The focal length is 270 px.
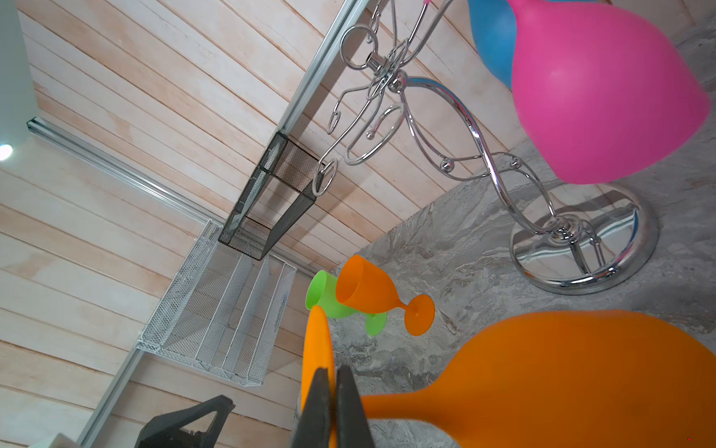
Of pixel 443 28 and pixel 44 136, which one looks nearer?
pixel 443 28

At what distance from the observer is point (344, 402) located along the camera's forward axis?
74mm

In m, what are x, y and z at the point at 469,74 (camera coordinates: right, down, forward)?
(0.191, -0.245, 0.502)

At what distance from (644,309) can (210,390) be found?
2.790 feet

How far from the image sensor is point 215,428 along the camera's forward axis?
241 millimetres

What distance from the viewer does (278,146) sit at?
0.546 m

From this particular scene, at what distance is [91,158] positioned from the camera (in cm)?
70.0

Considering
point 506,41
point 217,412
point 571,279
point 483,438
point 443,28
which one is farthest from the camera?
point 443,28

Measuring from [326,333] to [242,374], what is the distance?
0.717 m

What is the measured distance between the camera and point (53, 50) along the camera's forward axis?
1.769 feet

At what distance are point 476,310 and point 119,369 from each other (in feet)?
2.511

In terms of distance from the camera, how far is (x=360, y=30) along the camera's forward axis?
0.470 metres

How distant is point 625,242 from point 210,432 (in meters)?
0.464

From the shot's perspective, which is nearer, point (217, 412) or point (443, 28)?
point (217, 412)

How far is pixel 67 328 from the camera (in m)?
0.559

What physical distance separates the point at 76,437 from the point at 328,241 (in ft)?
2.358

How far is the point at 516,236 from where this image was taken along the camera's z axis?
43.0 cm

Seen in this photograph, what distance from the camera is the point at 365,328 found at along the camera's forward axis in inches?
25.60

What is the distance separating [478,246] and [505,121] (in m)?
0.233

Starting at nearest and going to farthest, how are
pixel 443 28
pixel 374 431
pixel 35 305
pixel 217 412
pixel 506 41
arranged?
pixel 217 412 → pixel 506 41 → pixel 443 28 → pixel 374 431 → pixel 35 305

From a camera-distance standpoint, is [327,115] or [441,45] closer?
[441,45]

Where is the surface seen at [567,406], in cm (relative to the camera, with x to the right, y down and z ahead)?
(7.6, 6.3, 10.7)

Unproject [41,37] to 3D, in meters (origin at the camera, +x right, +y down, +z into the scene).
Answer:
(-0.689, -0.381, 0.523)
